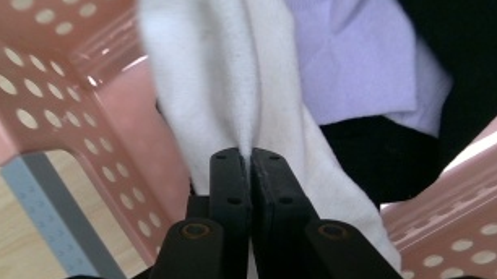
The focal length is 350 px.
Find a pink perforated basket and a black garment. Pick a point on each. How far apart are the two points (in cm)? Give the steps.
Pink perforated basket: at (33, 47), depth ~ 16.4 cm
Black garment: at (387, 153), depth ~ 18.1 cm
Difference across the image ~ 18.0 cm
Depth difference = 18.1 - 16.4 = 1.7 cm
Straight-line distance = sqrt(difference across the image**2 + depth difference**2) = sqrt(18.0**2 + 1.7**2) = 18.1 cm
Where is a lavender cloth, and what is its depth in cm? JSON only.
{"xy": [372, 73], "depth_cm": 17.0}
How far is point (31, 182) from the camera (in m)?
0.12
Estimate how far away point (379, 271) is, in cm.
6.3
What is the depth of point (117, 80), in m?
0.20
